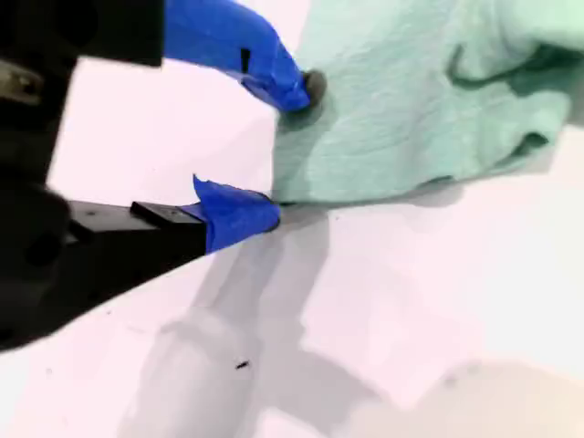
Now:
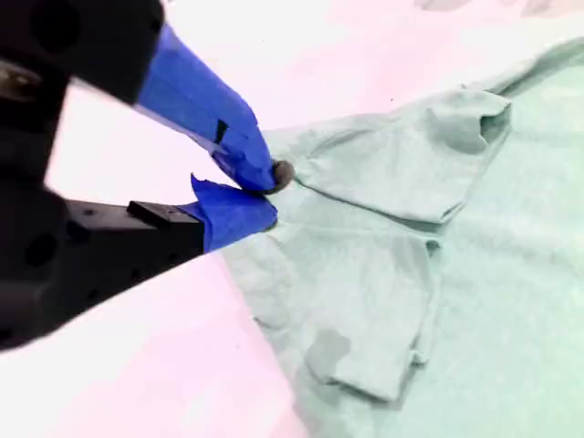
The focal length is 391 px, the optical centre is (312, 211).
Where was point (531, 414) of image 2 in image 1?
out of view
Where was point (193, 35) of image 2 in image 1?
out of view
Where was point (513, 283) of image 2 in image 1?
out of view
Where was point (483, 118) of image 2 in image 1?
out of view
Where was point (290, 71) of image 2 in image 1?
out of view
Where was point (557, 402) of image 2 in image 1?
out of view
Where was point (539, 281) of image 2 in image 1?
out of view
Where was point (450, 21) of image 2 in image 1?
out of view
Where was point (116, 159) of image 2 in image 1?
out of view
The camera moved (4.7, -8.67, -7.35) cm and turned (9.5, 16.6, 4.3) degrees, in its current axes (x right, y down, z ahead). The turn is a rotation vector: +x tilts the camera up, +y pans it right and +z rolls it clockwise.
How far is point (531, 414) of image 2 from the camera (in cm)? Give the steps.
Match in image 1: out of view, so can't triangulate
Depth ≈ 12.3 cm
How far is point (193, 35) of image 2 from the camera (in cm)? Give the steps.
Match in image 1: out of view, so can't triangulate
Depth ≈ 48.4 cm
